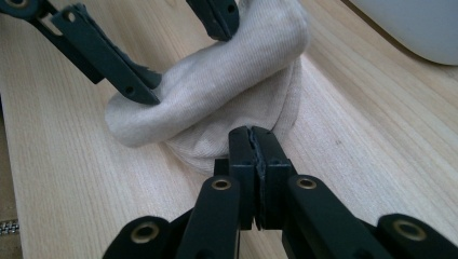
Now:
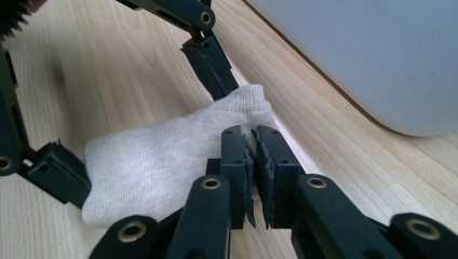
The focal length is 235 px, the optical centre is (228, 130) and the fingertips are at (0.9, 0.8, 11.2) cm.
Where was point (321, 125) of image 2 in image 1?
[350, 60]
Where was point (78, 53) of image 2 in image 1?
out of view
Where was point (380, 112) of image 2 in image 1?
[415, 42]
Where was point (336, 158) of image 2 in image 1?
[366, 90]
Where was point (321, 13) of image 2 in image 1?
out of view
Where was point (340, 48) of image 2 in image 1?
out of view
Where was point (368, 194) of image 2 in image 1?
[399, 123]
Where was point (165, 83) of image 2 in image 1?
[187, 25]
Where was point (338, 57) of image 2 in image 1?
out of view
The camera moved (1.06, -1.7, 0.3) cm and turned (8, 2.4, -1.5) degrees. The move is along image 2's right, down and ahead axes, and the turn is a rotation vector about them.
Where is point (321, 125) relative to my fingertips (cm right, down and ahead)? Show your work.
In image 1: (350, 60)
Lens distortion: small
With the camera's turn undone = (350, 60) rotated by (-8, -2.4, 1.5) degrees = (336, 98)
Shift in y = 98 - 125 = -27 px
Pixels from centre = 98 - 130 = -32 px
Depth = (focal length · move down - pixels from centre · move ahead) / shift = (235 · (-1.7) - (-32) · 0.3) / (-27) = (-399.5 - (-9.6)) / (-27) = -389.9 / (-27) = 14.4 cm
Right of the camera = (x - centre x) · depth / focal length = (321 - 228) · 14.4 / 235 = 5.7 cm
Down from the camera = (y - centre y) · depth / focal length = (125 - 130) · 14.4 / 235 = -0.3 cm
From the fingertips = (right, down, depth) - fingertips = (5.7, -0.3, 14.4) - (0.9, 0.8, 11.2) = (4.8, -1.1, 3.2) cm
Would closing now pinch that exact spot? no
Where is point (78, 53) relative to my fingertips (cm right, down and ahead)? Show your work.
In image 1: out of view, so can't triangulate
Estimated depth ≈ 17.7 cm
Right of the camera = (x - centre x) · depth / focal length = (78 - 228) · 17.7 / 235 = -11.3 cm
Down from the camera = (y - centre y) · depth / focal length = (53 - 130) · 17.7 / 235 = -5.8 cm
From the fingertips = (right, down, depth) - fingertips = (-11.3, -5.8, 17.7) - (0.9, 0.8, 11.2) = (-12.2, -6.6, 6.5) cm
Would closing now pinch that exact spot? no
